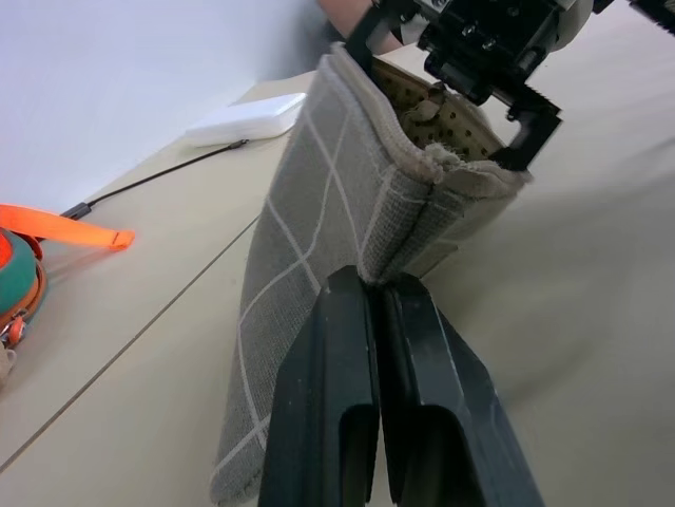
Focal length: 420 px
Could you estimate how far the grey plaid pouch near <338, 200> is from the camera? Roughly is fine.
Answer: 116 millimetres or so.
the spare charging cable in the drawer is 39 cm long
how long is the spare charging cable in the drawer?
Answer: 39 cm
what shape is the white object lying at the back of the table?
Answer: a flat rounded rectangle
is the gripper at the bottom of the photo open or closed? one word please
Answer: closed
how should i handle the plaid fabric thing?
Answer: grip the edge gently, don't yank
